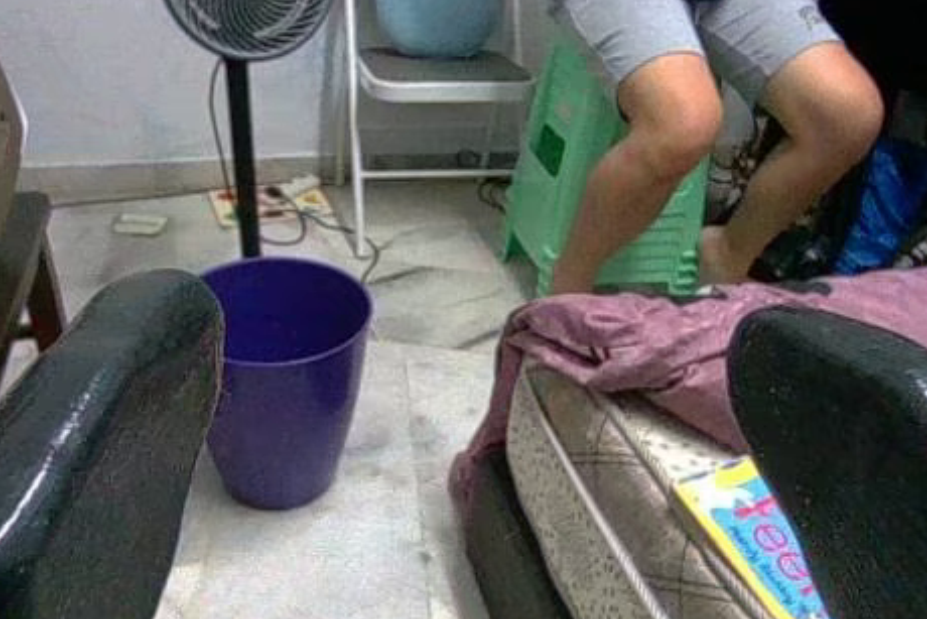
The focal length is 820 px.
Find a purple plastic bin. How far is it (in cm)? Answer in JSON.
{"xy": [301, 374], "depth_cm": 96.7}
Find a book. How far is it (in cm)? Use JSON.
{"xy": [732, 503], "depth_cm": 63.8}
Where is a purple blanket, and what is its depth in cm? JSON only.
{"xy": [659, 347], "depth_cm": 72.5}
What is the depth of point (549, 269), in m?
1.482
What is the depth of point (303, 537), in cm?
109.0
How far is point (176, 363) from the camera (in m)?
0.082
